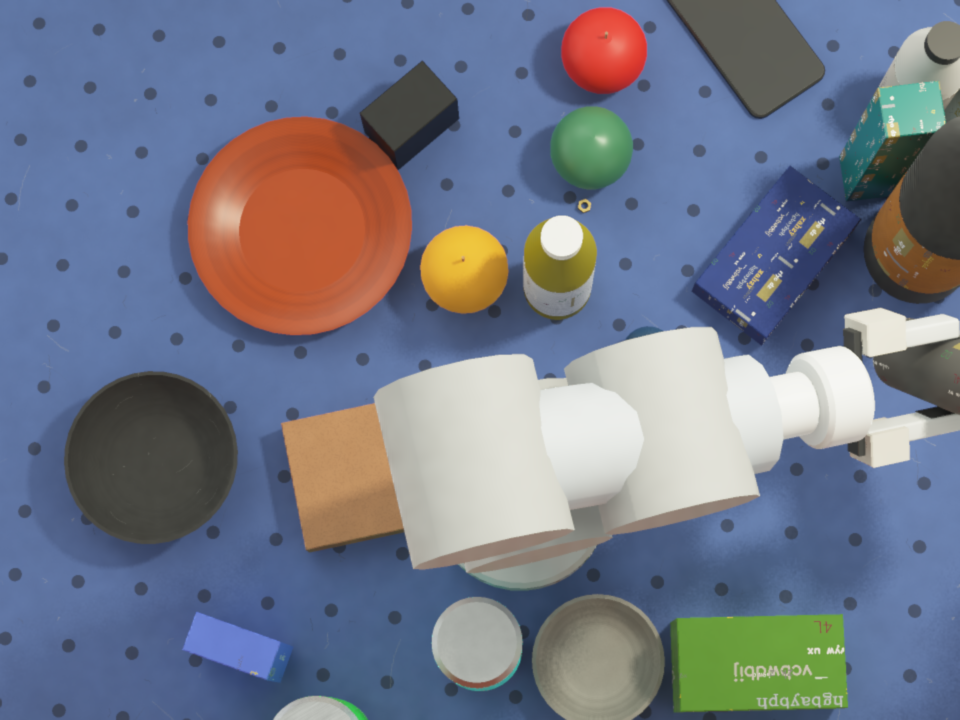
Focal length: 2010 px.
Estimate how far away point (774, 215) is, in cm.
160.3
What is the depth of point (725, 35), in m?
1.657
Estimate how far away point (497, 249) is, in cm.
158.4
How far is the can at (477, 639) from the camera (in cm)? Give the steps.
True size ≈ 6.7 cm
Opposite edges: (477, 597), (477, 690)
Size in pixels = 690 − 597 = 93 px
Distance from the camera = focal length × true size / size in pixels = 2010 × 6.7 / 93 = 144.8 cm
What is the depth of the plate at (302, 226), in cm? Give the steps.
True size ≈ 18.0 cm
Opposite edges: (188, 226), (411, 226)
Size in pixels = 411 − 188 = 223 px
Distance from the camera = focal length × true size / size in pixels = 2010 × 18.0 / 223 = 162.2 cm
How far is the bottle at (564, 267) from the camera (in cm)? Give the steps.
True size ≈ 5.2 cm
Opposite edges: (524, 266), (594, 269)
Size in pixels = √((594 − 524)² + (269 − 266)²) = 70 px
Distance from the camera = focal length × true size / size in pixels = 2010 × 5.2 / 70 = 149.3 cm
